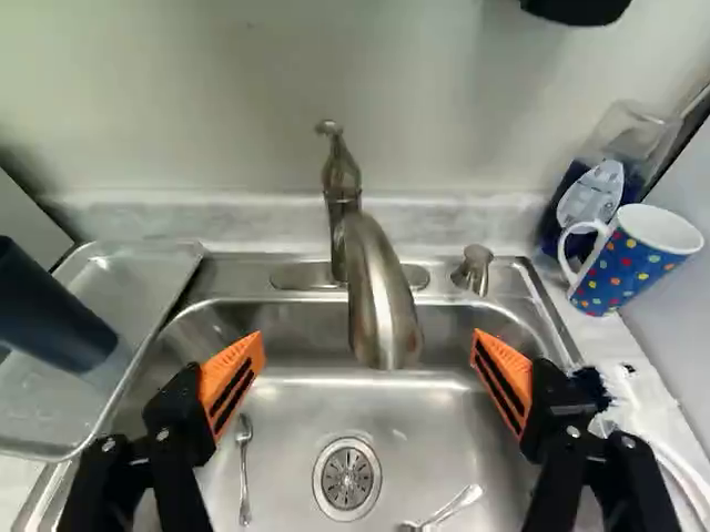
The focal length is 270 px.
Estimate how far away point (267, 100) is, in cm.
34.1
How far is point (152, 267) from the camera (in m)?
0.457
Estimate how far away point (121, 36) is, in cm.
29.0
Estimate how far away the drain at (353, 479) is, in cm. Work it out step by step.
Actual size ~ 11.3 cm
Edge pixels: (313, 479), (381, 479)
Size in pixels = 381 - 313 = 68 px
Distance from the camera = focal length * actual size / size in pixels = 270 * 11.3 / 68 = 44.9 cm
